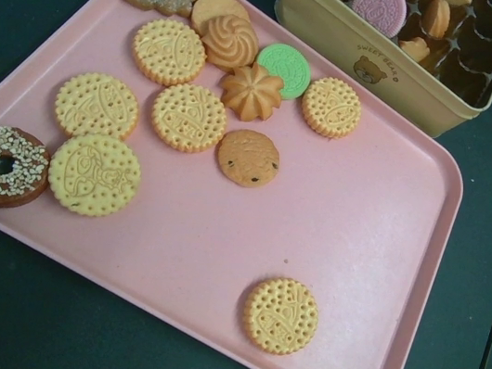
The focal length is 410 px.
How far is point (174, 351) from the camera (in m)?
0.24
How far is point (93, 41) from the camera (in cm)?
26.3
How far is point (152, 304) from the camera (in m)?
0.24
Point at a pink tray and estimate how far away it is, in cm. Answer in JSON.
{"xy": [343, 227], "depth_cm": 29.8}
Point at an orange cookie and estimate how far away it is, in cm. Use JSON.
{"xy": [215, 5], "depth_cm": 29.4}
